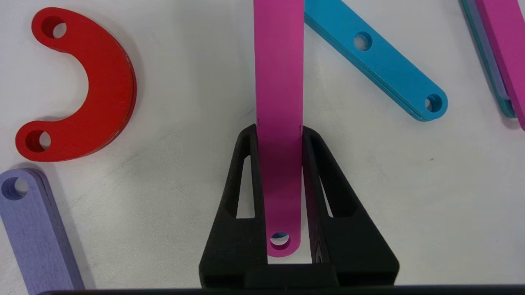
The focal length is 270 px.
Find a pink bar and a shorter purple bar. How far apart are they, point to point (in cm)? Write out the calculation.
Pink bar: pixel (277, 13), depth ≈ 10.2 cm
Shorter purple bar: pixel (31, 220), depth ≈ 11.5 cm
Gap in the image plane ≈ 13.6 cm
Depth gap = 11.5 − 10.2 = 1.3 cm
Straight-line distance = √(gap in the image plane² + depth gap²) = √(13.6² + 1.3²) = 13.7 cm
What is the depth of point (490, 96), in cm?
15.2
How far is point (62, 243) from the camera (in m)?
0.12
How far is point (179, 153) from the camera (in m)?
0.13
